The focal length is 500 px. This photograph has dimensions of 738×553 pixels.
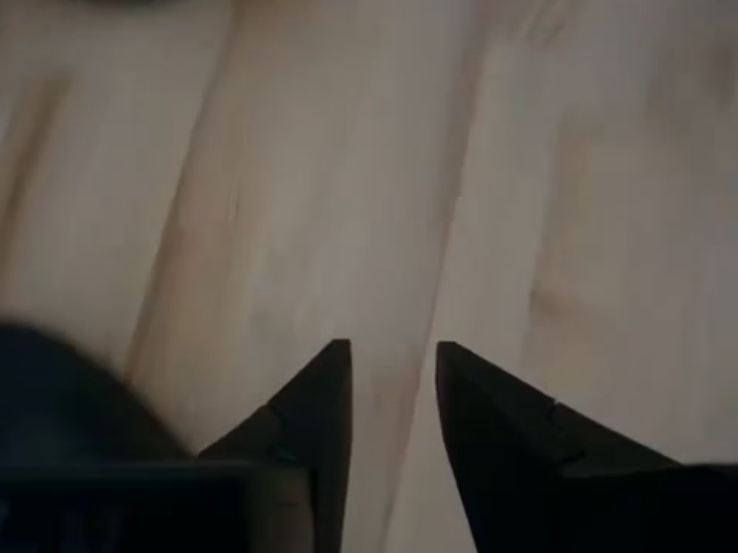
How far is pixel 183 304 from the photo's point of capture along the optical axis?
0.774 feet

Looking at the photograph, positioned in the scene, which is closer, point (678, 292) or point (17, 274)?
point (17, 274)

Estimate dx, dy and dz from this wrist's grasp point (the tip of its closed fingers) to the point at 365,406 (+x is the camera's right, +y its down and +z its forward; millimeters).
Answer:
(-8, 42, 128)

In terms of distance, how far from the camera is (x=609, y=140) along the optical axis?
27.6 centimetres

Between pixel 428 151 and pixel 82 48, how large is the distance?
188mm

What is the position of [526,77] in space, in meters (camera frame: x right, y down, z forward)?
(0.086, -0.109, 0.277)

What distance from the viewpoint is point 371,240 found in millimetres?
252

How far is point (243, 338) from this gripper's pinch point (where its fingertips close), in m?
0.14

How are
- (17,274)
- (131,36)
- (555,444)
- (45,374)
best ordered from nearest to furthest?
1. (555,444)
2. (45,374)
3. (17,274)
4. (131,36)

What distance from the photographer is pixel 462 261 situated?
25.5cm

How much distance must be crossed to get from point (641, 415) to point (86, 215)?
29.3 cm

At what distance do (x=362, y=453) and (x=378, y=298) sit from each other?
7.4 cm

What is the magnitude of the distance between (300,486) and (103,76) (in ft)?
0.89

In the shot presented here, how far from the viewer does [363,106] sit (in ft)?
0.87

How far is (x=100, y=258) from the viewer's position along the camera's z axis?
235 millimetres

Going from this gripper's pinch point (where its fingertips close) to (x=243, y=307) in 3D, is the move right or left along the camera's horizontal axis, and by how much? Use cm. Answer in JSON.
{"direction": "left", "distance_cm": 6.6}

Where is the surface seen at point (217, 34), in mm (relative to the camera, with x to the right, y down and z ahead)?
(-81, -129, 262)

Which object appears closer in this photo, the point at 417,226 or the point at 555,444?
the point at 555,444

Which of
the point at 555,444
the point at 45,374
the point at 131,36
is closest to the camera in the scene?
the point at 555,444

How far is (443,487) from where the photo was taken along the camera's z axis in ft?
0.77

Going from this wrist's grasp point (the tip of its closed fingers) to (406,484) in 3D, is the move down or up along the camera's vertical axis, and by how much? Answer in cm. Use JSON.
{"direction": "down", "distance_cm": 7.8}

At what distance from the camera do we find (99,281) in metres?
0.23

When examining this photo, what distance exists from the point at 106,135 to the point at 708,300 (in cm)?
32.3

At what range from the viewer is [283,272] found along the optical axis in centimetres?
24.4

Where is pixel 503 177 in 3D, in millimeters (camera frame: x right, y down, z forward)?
(71, -52, 266)

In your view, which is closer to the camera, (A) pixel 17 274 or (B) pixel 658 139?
(A) pixel 17 274

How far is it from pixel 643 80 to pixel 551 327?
0.501ft
